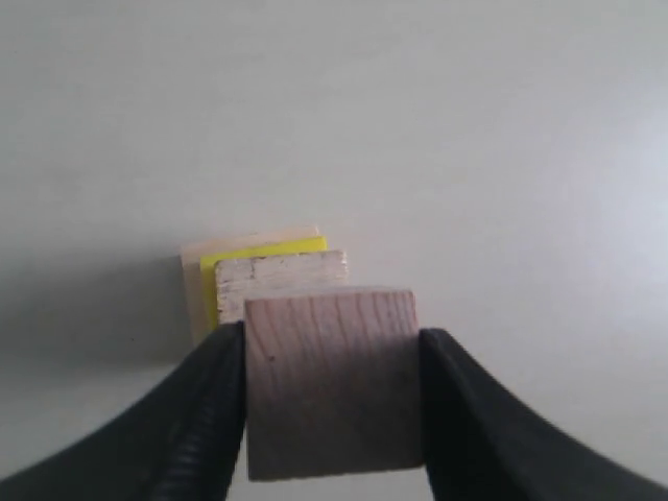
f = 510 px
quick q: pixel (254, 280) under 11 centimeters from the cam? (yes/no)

No

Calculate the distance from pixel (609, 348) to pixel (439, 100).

25.1 centimeters

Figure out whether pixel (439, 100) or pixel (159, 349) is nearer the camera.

Pixel (159, 349)

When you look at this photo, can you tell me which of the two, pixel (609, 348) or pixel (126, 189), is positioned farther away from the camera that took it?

Pixel (609, 348)

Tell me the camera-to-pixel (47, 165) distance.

35.0 centimeters

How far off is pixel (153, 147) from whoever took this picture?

36.7 centimeters

